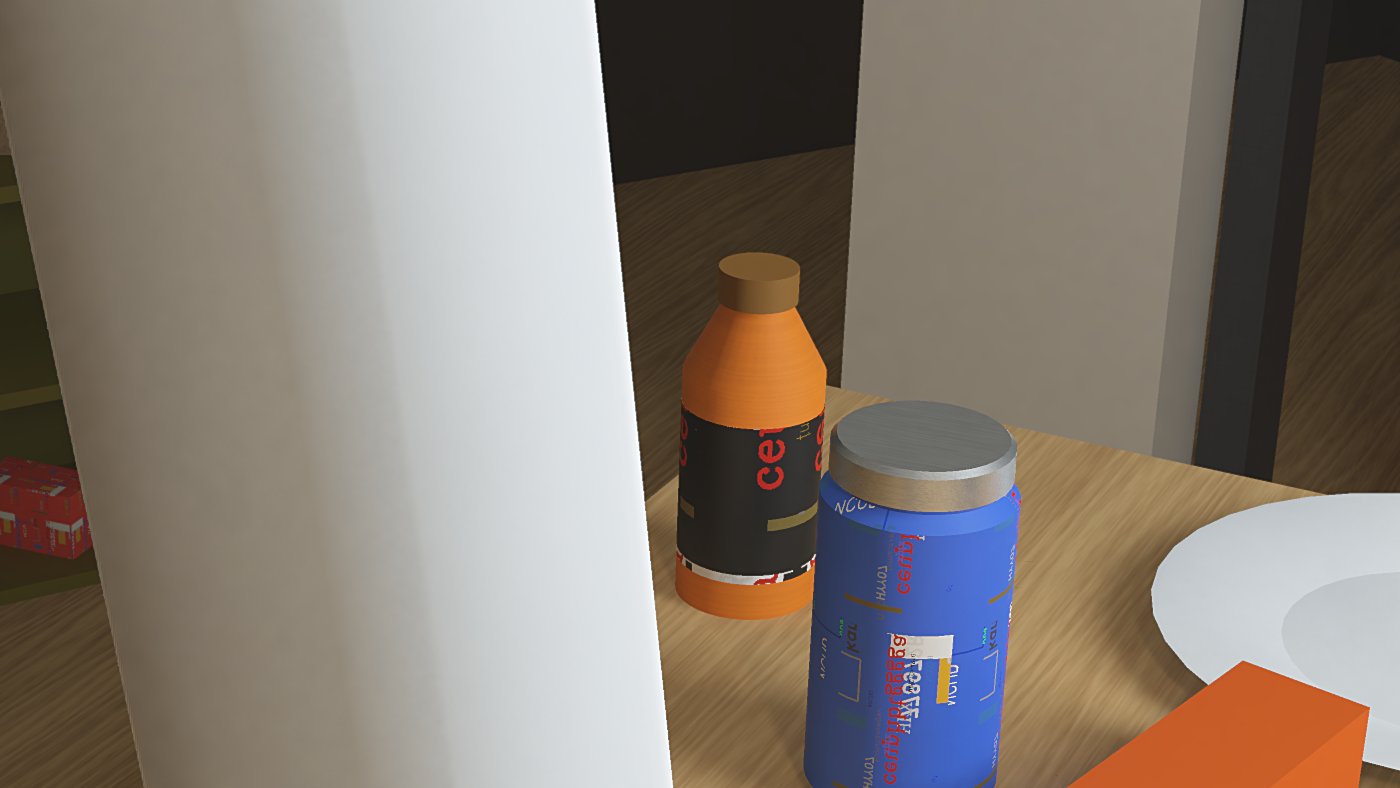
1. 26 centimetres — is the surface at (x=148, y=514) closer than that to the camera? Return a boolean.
False
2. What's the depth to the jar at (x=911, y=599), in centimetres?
88.3 centimetres
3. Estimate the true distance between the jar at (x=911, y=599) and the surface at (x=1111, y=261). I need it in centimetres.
179.8 centimetres
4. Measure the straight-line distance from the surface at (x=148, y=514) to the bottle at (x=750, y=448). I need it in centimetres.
66.8 centimetres
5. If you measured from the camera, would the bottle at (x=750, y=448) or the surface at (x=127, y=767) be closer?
The bottle at (x=750, y=448)
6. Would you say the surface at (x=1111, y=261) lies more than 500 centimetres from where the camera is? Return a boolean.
False
